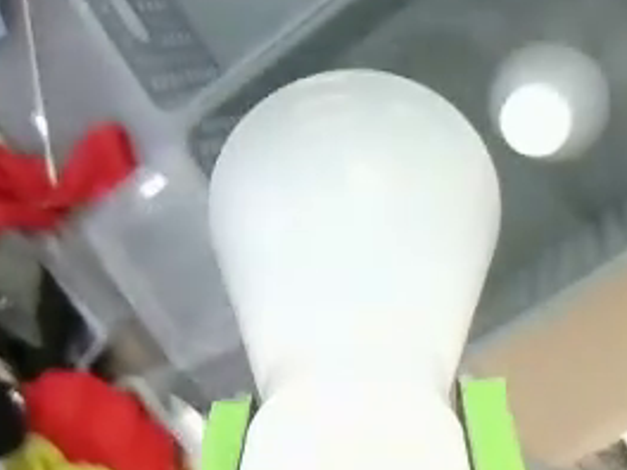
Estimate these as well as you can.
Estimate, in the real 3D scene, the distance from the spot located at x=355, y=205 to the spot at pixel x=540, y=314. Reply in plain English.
Measured in 3D, the distance from the spot located at x=355, y=205 to the spot at pixel x=540, y=314 is 360 mm.
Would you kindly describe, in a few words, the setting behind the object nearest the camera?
A cluttered area with clear plastic and red items
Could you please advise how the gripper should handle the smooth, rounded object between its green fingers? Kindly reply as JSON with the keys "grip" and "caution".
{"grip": "gentle and steady", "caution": "avoid squeezing hard or dropping it, as it may be fragile"}
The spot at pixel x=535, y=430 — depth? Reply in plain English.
The z-distance from the camera to the spot at pixel x=535, y=430 is 664 mm.
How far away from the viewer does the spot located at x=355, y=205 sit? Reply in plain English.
From the viewpoint of this photo, the spot located at x=355, y=205 is 181 mm away.
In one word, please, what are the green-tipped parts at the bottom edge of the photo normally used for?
Gripping
